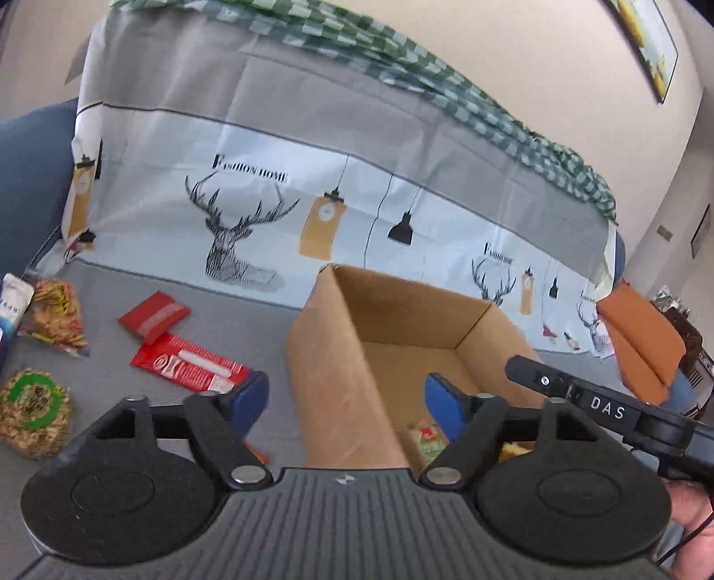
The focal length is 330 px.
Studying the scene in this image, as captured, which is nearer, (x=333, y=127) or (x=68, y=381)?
(x=68, y=381)

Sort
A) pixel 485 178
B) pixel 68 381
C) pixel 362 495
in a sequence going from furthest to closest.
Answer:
pixel 485 178, pixel 68 381, pixel 362 495

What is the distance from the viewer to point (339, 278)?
0.357 metres

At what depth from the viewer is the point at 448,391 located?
124mm

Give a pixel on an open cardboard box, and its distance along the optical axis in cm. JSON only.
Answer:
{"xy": [353, 384], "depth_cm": 24.3}

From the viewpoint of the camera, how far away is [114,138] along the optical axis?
1.236 ft

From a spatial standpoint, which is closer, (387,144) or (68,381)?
(68,381)

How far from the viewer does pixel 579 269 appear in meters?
0.967

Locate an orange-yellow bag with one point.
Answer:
(56, 310)

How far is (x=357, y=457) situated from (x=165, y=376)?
0.200 metres

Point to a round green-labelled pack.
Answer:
[34, 402]

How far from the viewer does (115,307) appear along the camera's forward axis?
0.316 meters

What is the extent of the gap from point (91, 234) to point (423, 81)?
0.632 m

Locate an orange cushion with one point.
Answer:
(643, 339)

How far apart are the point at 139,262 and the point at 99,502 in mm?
437

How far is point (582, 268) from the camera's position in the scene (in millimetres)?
973

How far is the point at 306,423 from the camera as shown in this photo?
12.03 inches

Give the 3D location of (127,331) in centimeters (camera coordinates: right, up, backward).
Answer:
(-23.8, -3.5, -30.2)

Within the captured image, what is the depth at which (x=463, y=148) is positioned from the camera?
2.048 feet

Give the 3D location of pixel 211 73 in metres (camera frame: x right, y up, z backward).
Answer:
(-0.214, 0.354, -0.402)

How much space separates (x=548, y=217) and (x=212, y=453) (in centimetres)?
99.3
